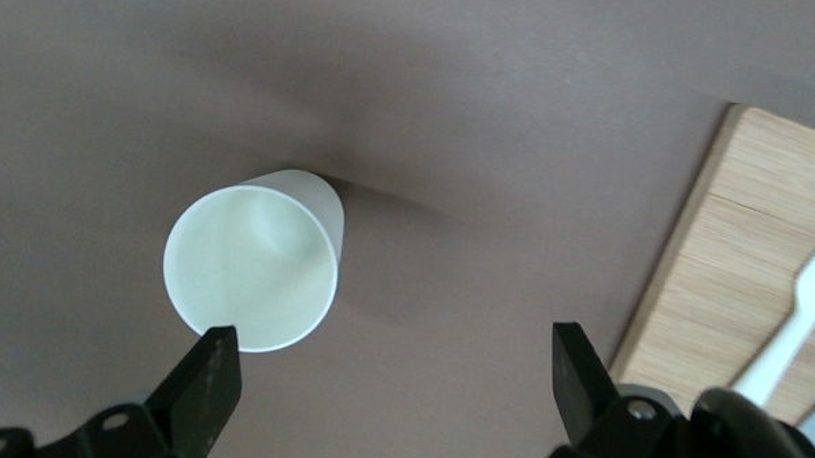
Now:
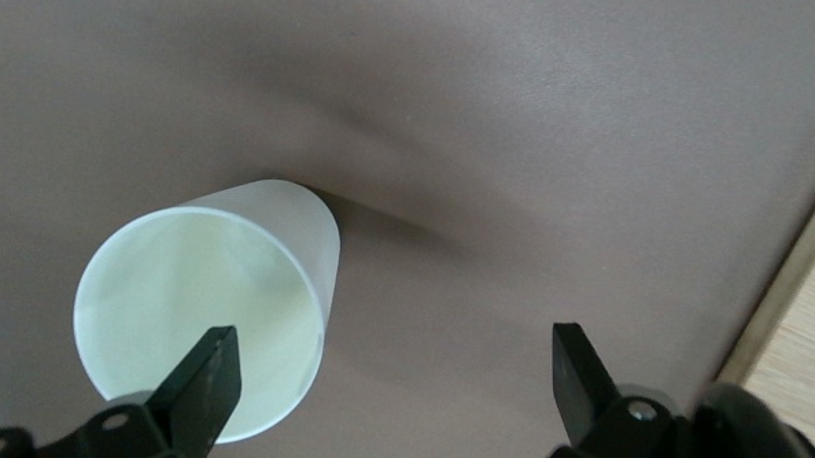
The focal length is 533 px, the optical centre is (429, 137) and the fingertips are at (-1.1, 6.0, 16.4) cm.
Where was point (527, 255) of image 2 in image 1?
[488, 215]
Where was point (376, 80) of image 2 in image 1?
[365, 86]
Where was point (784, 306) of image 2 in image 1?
[682, 239]
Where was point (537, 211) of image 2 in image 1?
[493, 181]
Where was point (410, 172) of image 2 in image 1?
[395, 157]
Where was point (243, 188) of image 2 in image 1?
[271, 176]
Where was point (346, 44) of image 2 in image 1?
[340, 61]
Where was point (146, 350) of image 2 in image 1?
[211, 298]
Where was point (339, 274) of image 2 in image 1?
[344, 240]
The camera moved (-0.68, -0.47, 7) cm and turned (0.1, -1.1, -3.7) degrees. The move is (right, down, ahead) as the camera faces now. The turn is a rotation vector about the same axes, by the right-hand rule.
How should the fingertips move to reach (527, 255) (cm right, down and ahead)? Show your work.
Same point in image 1: (488, 215)
Lens distortion: small
With the camera's turn undone = (488, 215) rotated by (-0.1, 1.1, 3.7) degrees = (493, 220)
Parallax in y = 220 − 255 = -35 px
Pixels from centre = 220 − 137 = 83 px
Depth = (focal length × move down − pixels from centre × move ahead) / parallax = (533 × (-0.47) − 83 × 7) / (-35) = (-250.51 − 581) / (-35) = -831.51 / (-35) = 23.8 cm
Right of the camera = (x − centre x) × depth / focal length = (527 − 429) × 23.8 / 533 = 4.4 cm
Down from the camera = (y − centre y) × depth / focal length = (255 − 137) × 23.8 / 533 = 5.3 cm
From the fingertips = (right, down, depth) − fingertips = (4.4, 5.3, 23.8) − (-1.1, 6.0, 16.4) = (5.5, -0.7, 7.4) cm
Between the fingers? no
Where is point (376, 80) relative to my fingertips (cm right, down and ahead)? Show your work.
Same point in image 1: (365, 86)
Lens distortion: small
With the camera's turn undone = (365, 86) rotated by (-0.1, 1.1, 3.7) degrees = (379, 83)
Parallax in x = 379 − 376 = 3 px, too small to triangulate
Depth ≈ 22.4 cm
Right of the camera = (x − centre x) × depth / focal length = (376 − 429) × 22.4 / 533 = -2.2 cm
Down from the camera = (y − centre y) × depth / focal length = (80 − 137) × 22.4 / 533 = -2.4 cm
From the fingertips = (right, down, depth) − fingertips = (-2.2, -2.4, 22.4) − (-1.1, 6.0, 16.4) = (-1.1, -8.4, 6.0) cm
Between the fingers? no
